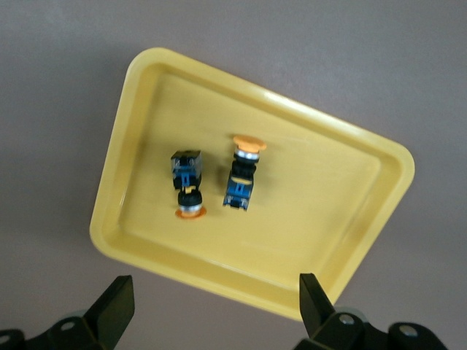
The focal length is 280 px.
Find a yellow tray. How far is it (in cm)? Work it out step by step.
Position in the image: (331, 179)
Opposite edges: (110, 141), (370, 245)
Size in pixels = sqrt((370 - 110)^2 + (245 - 141)^2) = 280 px
Physical size ≈ 32.9 cm
Depth = focal length * physical size / size in pixels = 280 * 32.9 / 280 = 32.9 cm
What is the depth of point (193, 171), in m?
0.314
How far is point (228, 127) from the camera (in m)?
0.331
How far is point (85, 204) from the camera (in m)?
0.371
